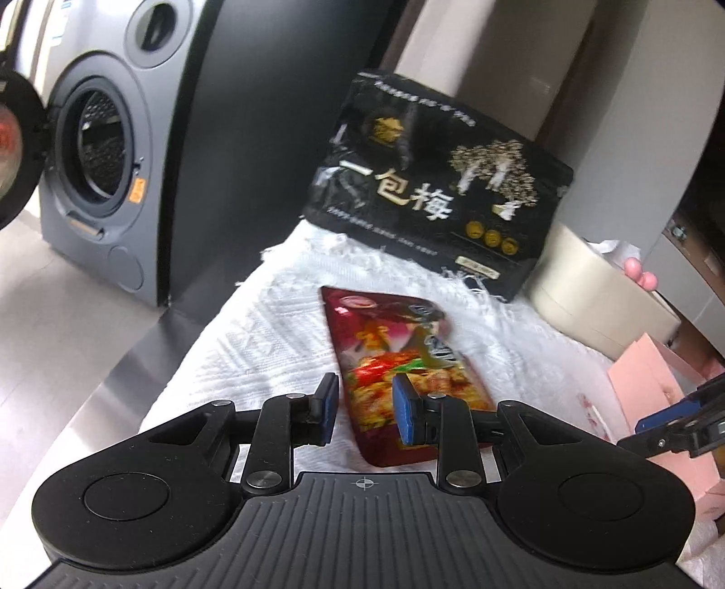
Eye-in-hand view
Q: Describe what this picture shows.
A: A black gripper with blue tips reaches toward a red packet and a black package on a white cloth, with a front-loading washing machine off to the left.
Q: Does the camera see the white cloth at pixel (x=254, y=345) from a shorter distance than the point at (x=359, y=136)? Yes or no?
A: Yes
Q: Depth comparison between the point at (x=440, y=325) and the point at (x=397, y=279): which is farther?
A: The point at (x=397, y=279)
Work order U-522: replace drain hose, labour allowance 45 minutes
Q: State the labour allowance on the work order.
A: The labour allowance is 45 minutes.
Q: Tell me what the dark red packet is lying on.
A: A white cloth
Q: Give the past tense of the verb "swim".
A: The past tense of "swim" is "swam".
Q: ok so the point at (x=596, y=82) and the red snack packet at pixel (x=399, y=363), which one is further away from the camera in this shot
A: The point at (x=596, y=82)
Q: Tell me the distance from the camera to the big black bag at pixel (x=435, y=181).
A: 29.4 centimetres
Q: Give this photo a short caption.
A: Robot gripper facing packets on a table
